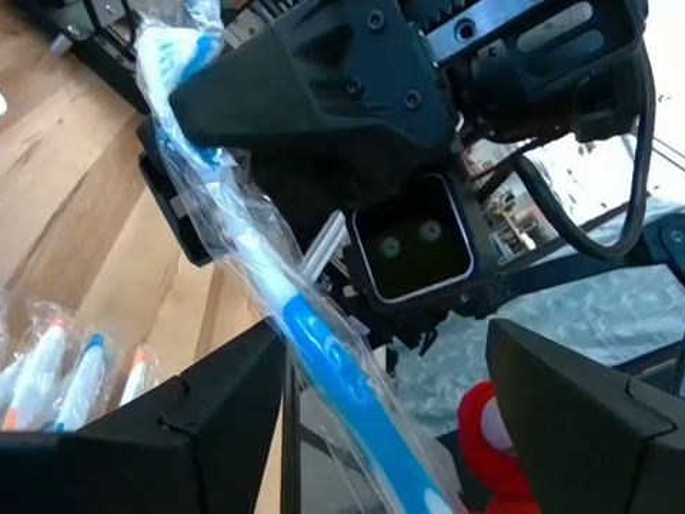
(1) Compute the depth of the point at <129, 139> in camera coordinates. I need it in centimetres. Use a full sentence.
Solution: From the lens, the point at <129, 139> is about 44.0 centimetres away.
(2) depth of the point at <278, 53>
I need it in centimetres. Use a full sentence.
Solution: Relative to the camera, the point at <278, 53> sits at a depth of 13.2 centimetres.
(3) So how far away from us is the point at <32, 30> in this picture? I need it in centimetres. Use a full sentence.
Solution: The camera sees the point at <32, 30> at a depth of 41.3 centimetres.
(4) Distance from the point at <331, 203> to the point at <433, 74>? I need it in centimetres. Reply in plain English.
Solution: Straight-line distance, the point at <433, 74> to the point at <331, 203>: 5.3 centimetres.
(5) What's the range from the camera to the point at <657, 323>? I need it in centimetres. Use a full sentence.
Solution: The distance between the camera and the point at <657, 323> comes out to 194.2 centimetres.
